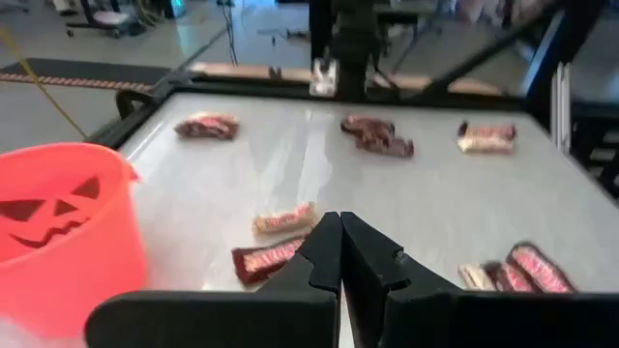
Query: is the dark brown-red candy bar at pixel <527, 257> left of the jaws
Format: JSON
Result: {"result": false}
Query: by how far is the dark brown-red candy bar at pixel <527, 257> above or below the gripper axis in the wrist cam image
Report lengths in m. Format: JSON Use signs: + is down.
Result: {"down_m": 0.144}
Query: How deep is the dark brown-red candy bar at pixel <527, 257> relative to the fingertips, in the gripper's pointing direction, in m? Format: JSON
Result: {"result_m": 0.195}
